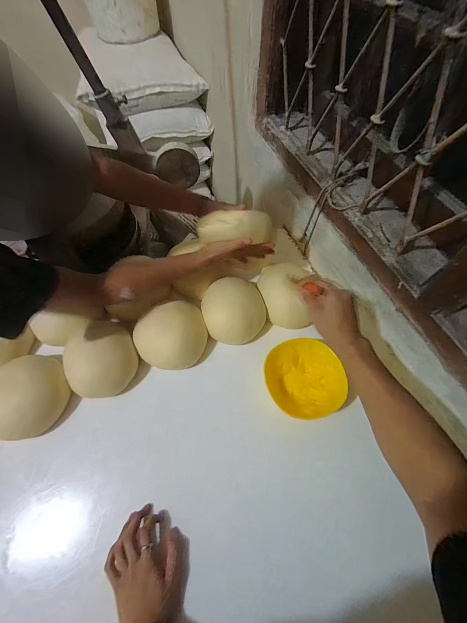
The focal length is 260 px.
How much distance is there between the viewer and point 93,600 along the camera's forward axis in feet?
1.49

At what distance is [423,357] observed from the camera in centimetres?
48.6

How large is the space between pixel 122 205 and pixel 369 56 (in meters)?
0.69

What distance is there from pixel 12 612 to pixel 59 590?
0.07 m

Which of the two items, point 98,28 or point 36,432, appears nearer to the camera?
point 36,432

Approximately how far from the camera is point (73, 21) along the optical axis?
122.8 cm

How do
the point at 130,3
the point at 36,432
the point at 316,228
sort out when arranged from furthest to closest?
1. the point at 130,3
2. the point at 316,228
3. the point at 36,432

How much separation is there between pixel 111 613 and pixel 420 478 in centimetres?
54.4

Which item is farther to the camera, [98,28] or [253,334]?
[98,28]

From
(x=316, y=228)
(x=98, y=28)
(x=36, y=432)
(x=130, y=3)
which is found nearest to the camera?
(x=36, y=432)

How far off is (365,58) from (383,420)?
2.259ft

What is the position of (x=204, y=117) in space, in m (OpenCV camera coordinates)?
(-0.126, -0.852, 1.158)

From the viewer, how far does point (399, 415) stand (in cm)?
35.4

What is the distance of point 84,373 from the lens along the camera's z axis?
551mm

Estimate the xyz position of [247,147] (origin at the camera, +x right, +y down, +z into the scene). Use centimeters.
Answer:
(4.7, -55.9, 89.8)

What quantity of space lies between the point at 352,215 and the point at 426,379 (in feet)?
1.15

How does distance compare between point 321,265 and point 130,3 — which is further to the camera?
point 130,3

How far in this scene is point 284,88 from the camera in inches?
25.00

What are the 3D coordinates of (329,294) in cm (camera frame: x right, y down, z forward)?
(16.2, -2.9, 44.2)

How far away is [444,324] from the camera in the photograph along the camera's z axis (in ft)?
1.39

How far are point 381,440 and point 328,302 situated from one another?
0.21 meters

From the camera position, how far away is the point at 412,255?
49.2 centimetres

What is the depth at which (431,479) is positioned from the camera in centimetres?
31.2
